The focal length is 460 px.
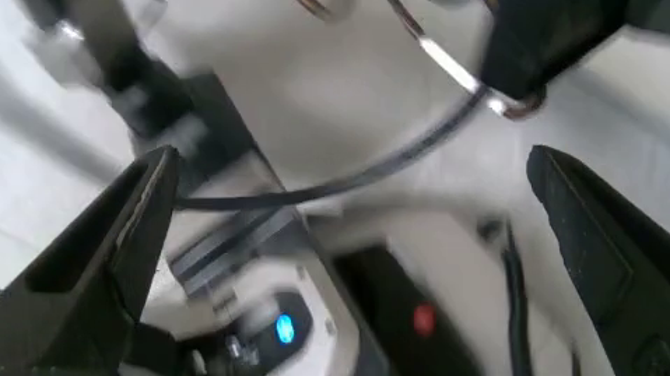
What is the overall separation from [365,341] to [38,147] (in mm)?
637

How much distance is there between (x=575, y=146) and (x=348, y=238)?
0.383 m

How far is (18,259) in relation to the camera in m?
0.826

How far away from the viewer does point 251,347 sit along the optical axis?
410mm

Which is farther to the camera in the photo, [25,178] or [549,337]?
[25,178]

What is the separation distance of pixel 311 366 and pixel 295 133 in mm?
610

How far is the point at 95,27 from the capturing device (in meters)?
0.396

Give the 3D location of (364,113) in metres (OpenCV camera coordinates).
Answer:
(0.060, -0.157, 0.957)

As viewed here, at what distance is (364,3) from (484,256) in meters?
0.463

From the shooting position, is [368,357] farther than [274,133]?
No

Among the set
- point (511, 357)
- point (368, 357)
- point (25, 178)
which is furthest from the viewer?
point (25, 178)

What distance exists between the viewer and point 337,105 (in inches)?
36.01

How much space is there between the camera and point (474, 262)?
584mm

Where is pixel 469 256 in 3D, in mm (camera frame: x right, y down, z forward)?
(170, 87, 589)

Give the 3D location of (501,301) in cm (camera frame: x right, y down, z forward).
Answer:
(19.5, 13.3, 54.7)

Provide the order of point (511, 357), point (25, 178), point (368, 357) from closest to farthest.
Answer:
point (368, 357)
point (511, 357)
point (25, 178)

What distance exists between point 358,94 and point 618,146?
459 mm

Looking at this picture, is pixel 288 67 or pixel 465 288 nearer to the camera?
pixel 465 288

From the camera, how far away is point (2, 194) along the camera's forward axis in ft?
2.446

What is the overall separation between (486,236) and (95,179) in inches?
25.94

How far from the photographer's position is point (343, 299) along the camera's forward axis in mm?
411

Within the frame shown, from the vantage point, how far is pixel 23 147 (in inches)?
27.99

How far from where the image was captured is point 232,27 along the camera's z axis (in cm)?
71.2
